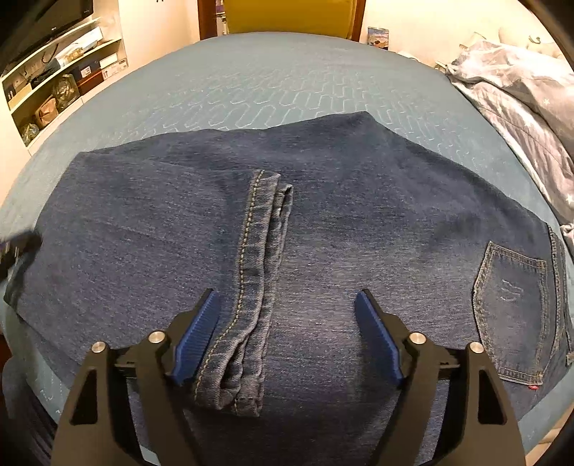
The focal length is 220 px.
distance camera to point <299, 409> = 8.5 cm.
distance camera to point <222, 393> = 8.2 cm.
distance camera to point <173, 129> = 23.3 cm.
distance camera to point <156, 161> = 17.1 cm.
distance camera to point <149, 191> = 15.2 cm.
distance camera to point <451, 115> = 34.7 cm.
